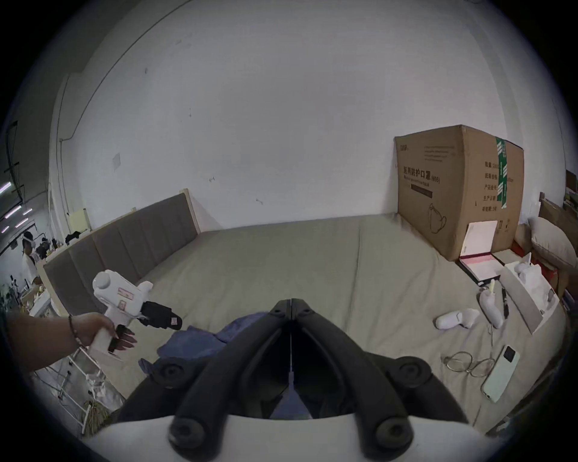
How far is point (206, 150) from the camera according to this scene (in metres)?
1.048

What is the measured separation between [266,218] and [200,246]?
1.605ft

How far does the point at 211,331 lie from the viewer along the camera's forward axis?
391 mm

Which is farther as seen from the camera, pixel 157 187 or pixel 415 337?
pixel 157 187

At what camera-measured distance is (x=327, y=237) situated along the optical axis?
83.0cm

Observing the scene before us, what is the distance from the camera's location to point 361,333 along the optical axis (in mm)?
329

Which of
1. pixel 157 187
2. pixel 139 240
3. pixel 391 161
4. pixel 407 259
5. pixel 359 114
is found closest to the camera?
pixel 407 259

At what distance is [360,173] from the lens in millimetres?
959

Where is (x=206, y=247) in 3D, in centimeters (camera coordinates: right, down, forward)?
(-50.7, 10.0, 96.6)

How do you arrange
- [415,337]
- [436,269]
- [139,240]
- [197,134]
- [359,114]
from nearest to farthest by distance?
[415,337]
[436,269]
[139,240]
[359,114]
[197,134]

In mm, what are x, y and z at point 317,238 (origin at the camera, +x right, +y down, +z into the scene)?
(141, 36, 834)

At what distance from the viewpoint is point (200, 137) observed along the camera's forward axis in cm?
101.6

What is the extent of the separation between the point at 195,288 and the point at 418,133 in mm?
1195

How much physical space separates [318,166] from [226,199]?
0.678m

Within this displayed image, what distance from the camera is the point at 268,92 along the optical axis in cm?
84.3

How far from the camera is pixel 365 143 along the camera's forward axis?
2.903 ft

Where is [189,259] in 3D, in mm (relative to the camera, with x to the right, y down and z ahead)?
(-549, 158, 838)

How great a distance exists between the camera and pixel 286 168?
3.373ft

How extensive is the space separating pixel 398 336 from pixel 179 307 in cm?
67.0

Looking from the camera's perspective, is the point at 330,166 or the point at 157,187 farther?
the point at 157,187

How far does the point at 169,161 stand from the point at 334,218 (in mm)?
1382

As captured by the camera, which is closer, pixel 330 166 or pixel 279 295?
pixel 279 295

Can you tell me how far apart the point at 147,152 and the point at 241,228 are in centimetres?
120.1
